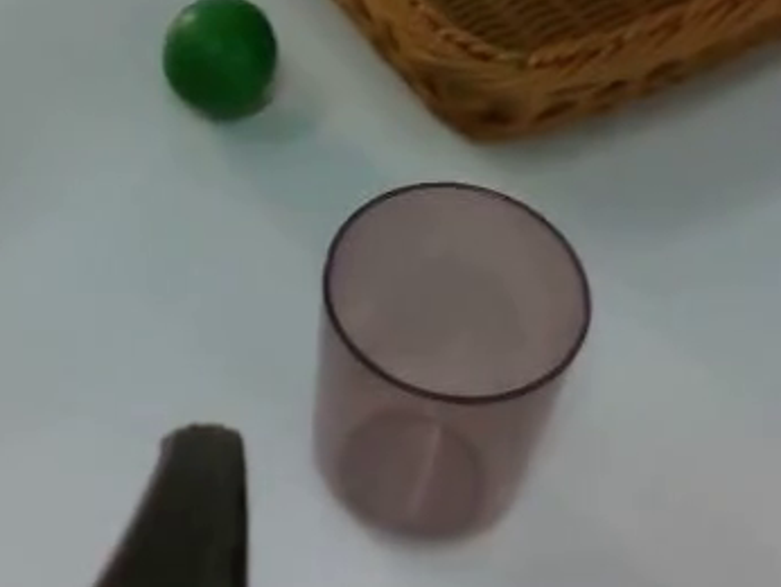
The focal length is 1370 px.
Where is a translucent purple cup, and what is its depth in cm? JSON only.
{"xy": [452, 351], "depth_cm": 41.3}
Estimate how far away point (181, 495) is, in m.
0.100
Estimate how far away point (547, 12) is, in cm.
55.5
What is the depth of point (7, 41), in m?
0.554
